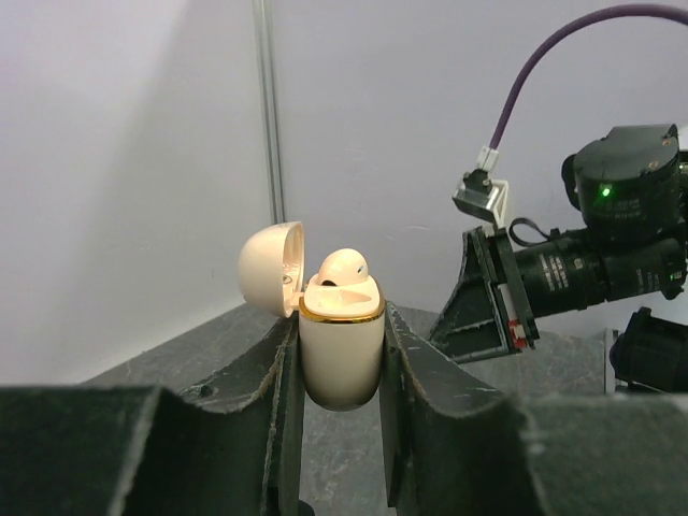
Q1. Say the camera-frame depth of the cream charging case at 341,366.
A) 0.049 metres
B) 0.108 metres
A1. B)

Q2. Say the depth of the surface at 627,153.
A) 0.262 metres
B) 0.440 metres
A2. A)

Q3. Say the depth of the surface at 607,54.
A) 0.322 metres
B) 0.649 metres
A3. B)

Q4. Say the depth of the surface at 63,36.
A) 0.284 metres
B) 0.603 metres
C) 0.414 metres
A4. B)

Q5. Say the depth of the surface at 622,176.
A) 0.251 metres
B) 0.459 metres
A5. A)

